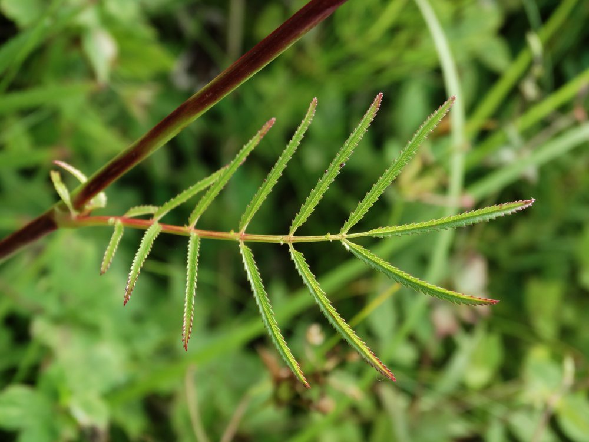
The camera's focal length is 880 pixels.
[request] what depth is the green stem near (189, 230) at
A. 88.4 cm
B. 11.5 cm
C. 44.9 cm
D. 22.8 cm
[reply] D
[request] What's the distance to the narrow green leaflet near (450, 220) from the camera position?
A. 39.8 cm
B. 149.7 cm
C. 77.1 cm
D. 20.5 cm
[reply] D
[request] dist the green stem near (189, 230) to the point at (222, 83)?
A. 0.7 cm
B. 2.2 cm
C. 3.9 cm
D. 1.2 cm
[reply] C
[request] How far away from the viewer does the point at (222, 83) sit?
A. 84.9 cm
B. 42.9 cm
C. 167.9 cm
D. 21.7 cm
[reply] D
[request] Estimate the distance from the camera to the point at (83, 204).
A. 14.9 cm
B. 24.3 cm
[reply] B
